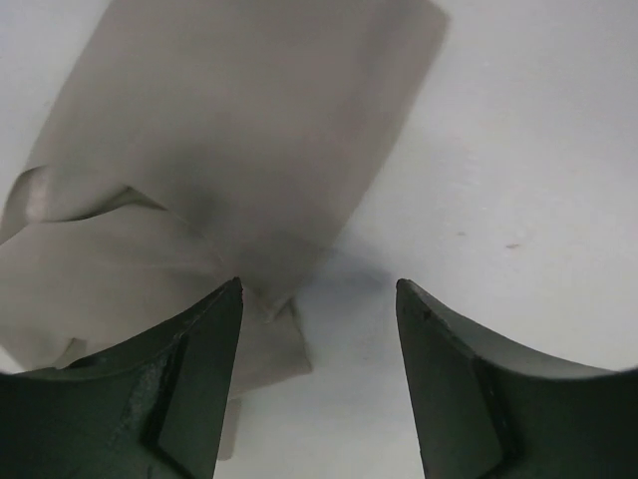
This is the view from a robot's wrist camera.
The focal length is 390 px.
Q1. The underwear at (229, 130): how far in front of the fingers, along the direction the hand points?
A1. Looks like 1.8 in.

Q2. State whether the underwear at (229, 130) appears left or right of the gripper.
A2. Looks like left.

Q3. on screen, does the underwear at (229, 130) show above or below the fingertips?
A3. In the image, the underwear at (229, 130) is above the fingertips.

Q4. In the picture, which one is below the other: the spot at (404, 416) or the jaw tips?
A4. The spot at (404, 416) appears below the jaw tips in the picture.

